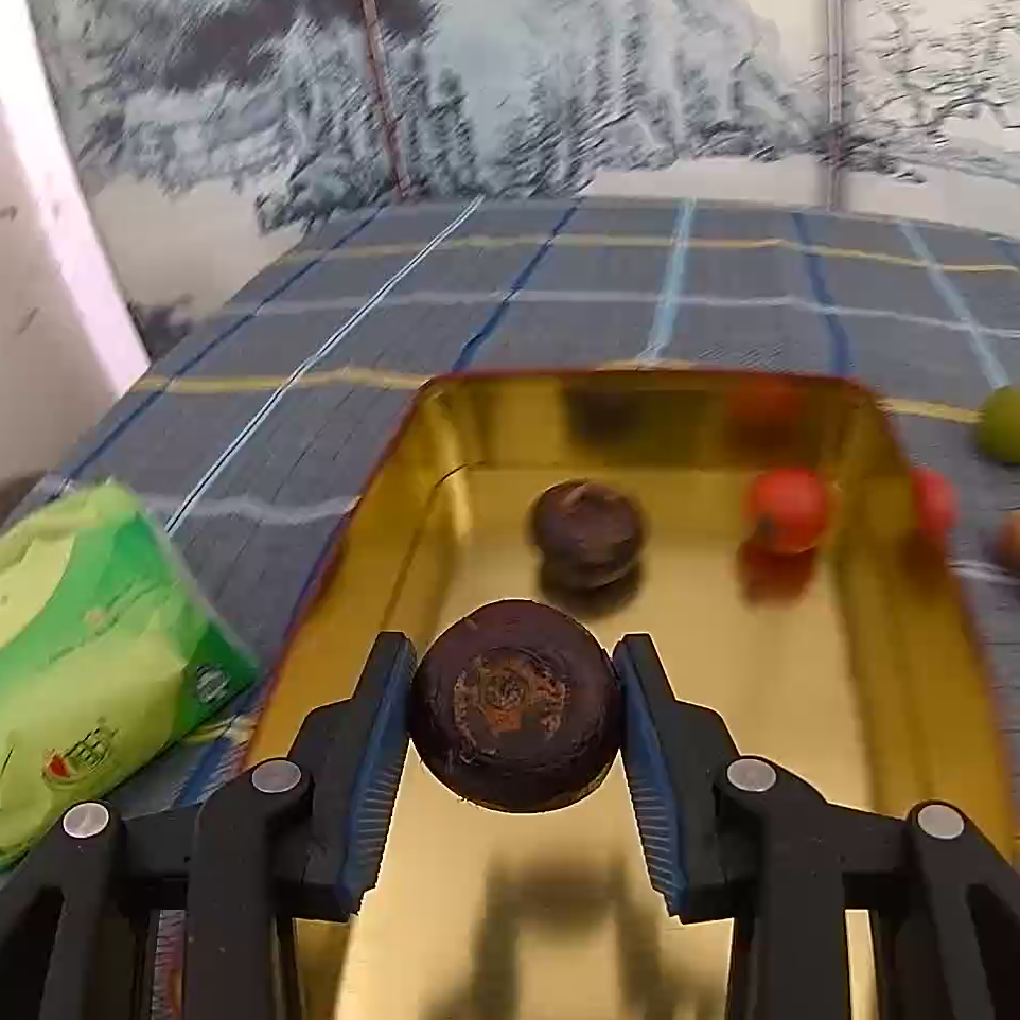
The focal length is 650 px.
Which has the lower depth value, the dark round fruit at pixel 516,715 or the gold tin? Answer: the dark round fruit
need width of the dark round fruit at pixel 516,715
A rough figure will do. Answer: ~0.04 meters
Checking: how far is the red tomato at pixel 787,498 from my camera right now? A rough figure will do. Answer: ~0.21 meters
